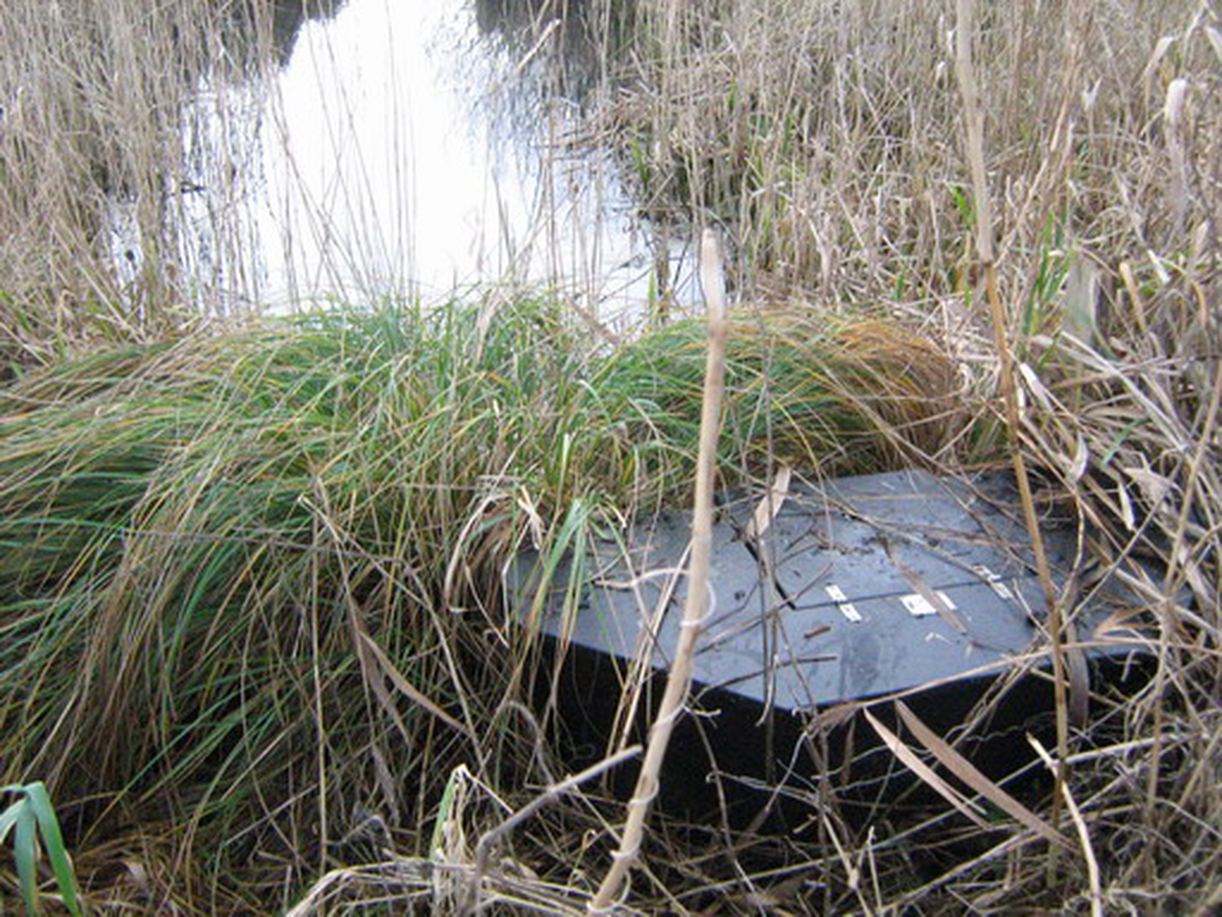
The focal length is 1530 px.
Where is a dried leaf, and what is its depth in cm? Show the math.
Location: (977, 777)
Opposite edges: (896, 708), (1068, 844)
Size in pixels = sqrt((1068 - 896)**2 + (844 - 708)**2) = 219 px
True size ~ 19.9 cm
Distance = focal length * true size / size in pixels = 1530 * 19.9 / 219 = 139.0 cm
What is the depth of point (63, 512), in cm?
193.9
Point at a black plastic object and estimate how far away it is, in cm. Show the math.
Location: (826, 638)
Opposite edges: (554, 662), (1127, 605)
Size in pixels = sqrt((1127 - 554)**2 + (662 - 605)**2) = 576 px
True size ~ 62.9 cm
Distance = focal length * true size / size in pixels = 1530 * 62.9 / 576 = 167.1 cm
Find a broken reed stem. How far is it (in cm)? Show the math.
Location: (695, 579)
Opposite edges: (605, 913), (714, 235)
Size in pixels = sqrt((714 - 605)**2 + (913 - 235)**2) = 687 px
True size ~ 45.7 cm
Distance = focal length * true size / size in pixels = 1530 * 45.7 / 687 = 101.8 cm
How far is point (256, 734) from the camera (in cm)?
182.1
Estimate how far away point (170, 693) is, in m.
1.78
